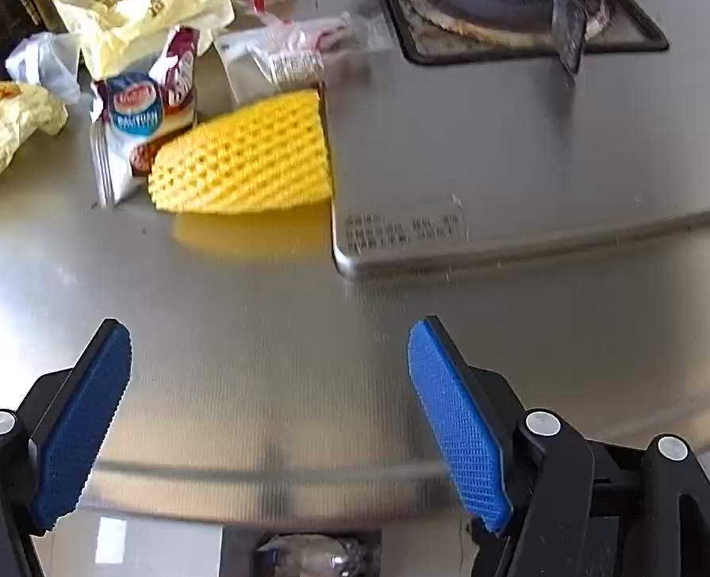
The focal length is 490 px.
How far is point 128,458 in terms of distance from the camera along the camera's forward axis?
179 mm

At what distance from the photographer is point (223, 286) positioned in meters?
0.215

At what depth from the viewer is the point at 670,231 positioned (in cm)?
20.0

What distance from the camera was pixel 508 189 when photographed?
0.699ft

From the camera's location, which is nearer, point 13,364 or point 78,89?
point 13,364

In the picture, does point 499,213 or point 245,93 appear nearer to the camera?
point 499,213

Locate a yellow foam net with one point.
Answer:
[247, 154]

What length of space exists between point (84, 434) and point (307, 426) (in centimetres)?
10.6

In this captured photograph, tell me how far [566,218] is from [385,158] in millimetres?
91

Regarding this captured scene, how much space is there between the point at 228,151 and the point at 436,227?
10.0cm

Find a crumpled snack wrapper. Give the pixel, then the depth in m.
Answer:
(143, 116), 0.212 m

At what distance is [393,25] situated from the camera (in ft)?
0.942

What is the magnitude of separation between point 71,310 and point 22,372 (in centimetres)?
4.2

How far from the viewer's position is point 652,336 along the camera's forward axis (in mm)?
180

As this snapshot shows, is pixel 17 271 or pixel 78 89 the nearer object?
pixel 17 271

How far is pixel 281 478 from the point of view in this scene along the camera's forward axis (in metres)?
0.172

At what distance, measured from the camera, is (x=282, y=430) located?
18.1 centimetres

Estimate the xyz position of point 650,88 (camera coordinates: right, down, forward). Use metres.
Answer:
(0.184, -0.107, 0.236)

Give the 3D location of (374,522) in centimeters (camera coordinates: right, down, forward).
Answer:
(1.0, 8.5, 16.3)
